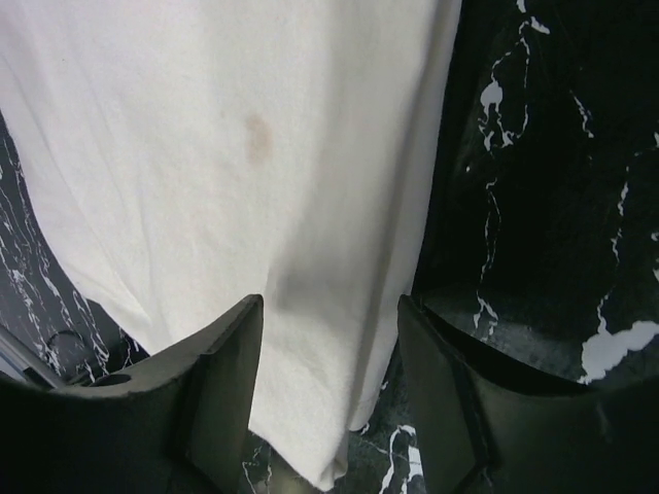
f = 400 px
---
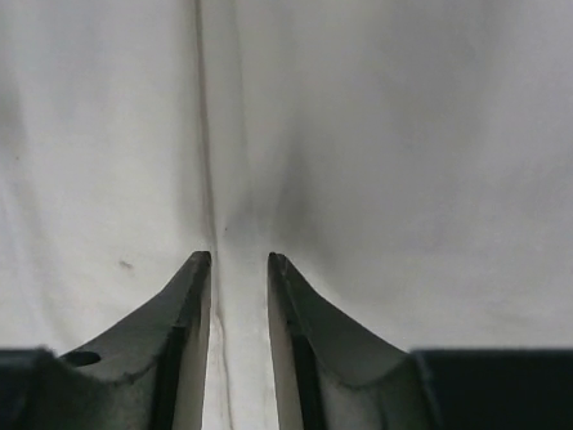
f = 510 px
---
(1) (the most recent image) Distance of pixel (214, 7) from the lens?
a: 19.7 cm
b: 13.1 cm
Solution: b: 13.1 cm
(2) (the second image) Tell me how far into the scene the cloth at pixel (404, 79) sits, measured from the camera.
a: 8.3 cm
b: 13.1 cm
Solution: b: 13.1 cm
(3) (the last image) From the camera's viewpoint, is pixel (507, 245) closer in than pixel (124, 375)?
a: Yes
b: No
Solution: b: No
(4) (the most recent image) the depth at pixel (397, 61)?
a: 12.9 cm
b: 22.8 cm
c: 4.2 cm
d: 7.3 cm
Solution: a: 12.9 cm
